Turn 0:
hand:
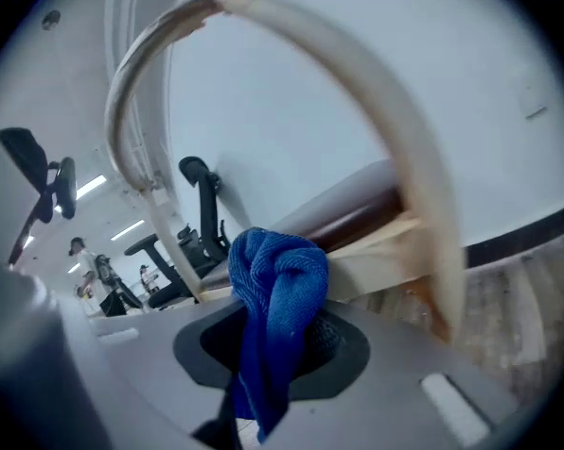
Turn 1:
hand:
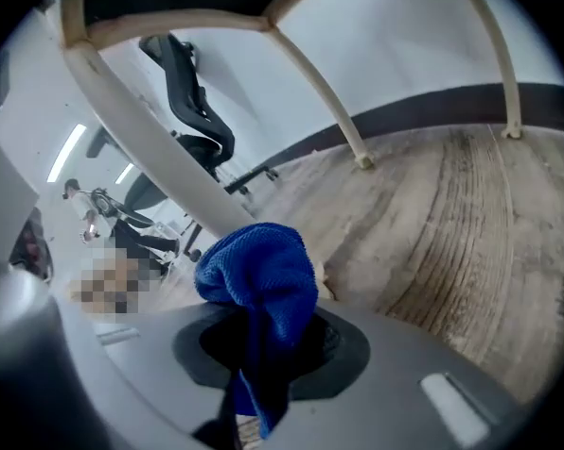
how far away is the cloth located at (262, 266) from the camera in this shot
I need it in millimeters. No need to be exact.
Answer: 80 mm
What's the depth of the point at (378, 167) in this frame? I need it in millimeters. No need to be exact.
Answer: 274 mm
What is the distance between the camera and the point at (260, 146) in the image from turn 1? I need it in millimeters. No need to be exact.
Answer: 971 mm
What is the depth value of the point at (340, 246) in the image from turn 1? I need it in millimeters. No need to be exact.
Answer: 213 mm
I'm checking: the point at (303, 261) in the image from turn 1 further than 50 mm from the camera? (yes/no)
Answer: yes
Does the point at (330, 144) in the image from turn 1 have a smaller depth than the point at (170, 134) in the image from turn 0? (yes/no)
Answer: yes
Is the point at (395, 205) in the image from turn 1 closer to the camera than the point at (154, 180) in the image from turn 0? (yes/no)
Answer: yes
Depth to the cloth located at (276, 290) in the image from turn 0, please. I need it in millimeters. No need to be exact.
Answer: 79 mm
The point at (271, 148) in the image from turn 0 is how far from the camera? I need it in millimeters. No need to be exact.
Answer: 556 mm
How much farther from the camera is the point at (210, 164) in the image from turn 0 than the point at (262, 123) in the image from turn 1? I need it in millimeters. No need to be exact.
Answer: 270 mm
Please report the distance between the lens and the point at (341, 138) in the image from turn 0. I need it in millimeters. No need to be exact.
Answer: 366 mm
